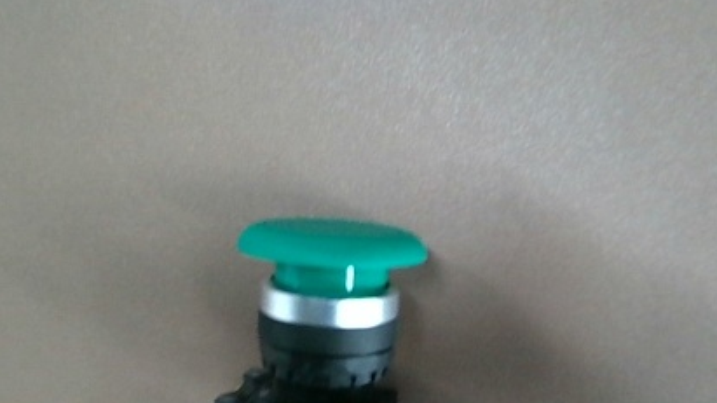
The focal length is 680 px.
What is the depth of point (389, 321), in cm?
13.8
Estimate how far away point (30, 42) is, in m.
0.16
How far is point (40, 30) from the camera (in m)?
0.16
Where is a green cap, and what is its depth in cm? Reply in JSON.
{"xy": [328, 257], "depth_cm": 12.9}
